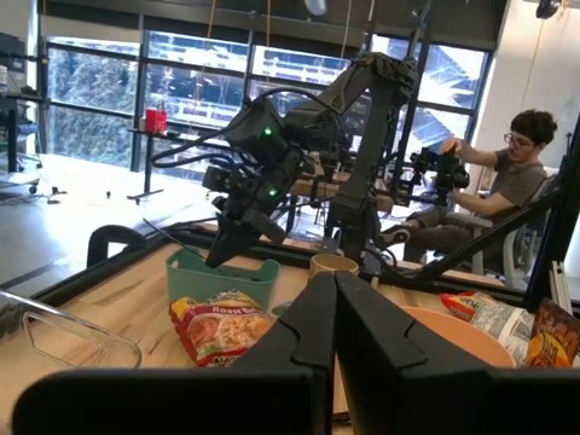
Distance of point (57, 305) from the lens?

1.6 ft

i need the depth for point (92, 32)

14.4 ft

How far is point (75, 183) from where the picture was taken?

14.9 ft

